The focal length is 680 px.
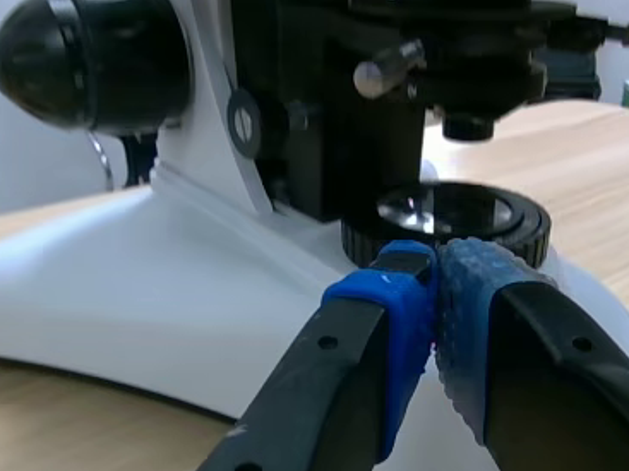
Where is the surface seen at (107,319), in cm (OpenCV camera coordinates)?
(-7.3, 3.0, 24.4)

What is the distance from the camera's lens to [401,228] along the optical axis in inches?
7.58

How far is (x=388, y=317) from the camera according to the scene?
0.335ft

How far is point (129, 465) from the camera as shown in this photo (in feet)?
0.761

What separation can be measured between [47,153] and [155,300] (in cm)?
128.4

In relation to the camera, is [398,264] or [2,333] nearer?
[398,264]

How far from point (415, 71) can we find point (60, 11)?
0.133 metres

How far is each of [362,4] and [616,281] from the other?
9.24 inches

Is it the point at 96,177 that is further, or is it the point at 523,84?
the point at 96,177

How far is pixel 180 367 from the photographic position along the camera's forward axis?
0.764ft

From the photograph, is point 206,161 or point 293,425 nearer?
point 293,425

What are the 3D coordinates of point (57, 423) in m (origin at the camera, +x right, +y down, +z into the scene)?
(-0.095, 0.071, 0.256)

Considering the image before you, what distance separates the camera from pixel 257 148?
22.0cm

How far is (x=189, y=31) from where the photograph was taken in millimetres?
244

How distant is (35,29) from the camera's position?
235 mm

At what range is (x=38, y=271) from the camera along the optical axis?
0.868 ft

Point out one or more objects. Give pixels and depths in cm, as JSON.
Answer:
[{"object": "microscope", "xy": [134, 286], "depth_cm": 24.5}]
